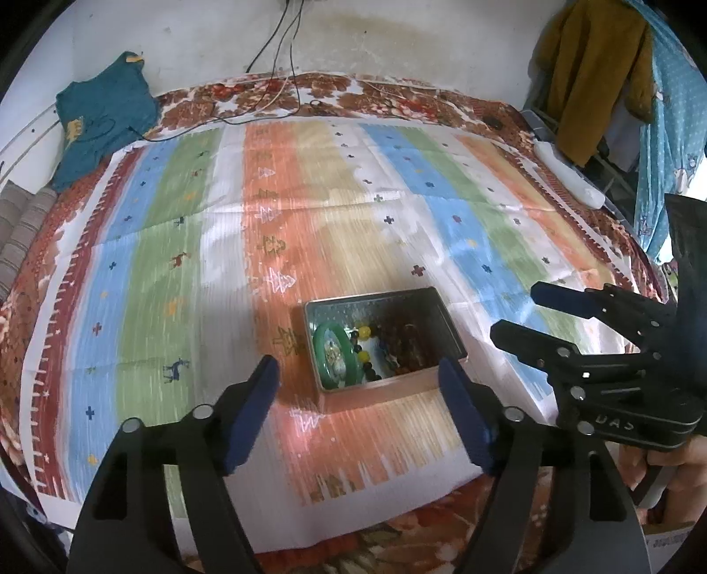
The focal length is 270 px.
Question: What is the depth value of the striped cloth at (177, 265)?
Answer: Looks like 312 mm.

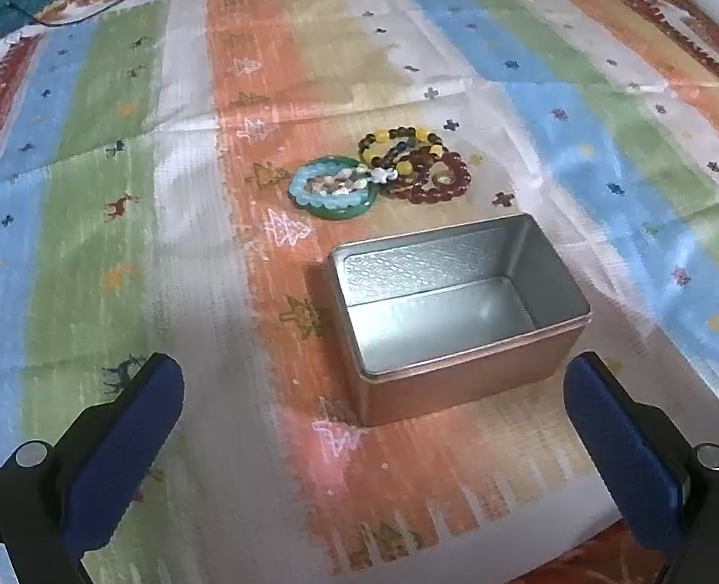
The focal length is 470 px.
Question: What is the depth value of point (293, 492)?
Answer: Looks like 251 mm.

